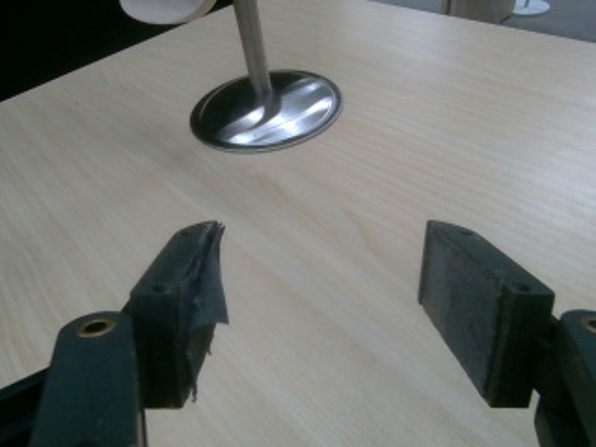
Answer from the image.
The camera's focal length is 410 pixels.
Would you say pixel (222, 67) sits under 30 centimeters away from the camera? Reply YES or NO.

NO.

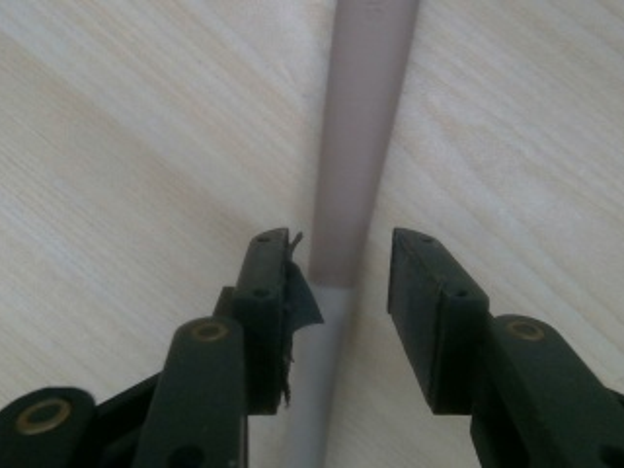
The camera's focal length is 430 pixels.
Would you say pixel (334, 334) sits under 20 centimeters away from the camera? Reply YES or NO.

YES.

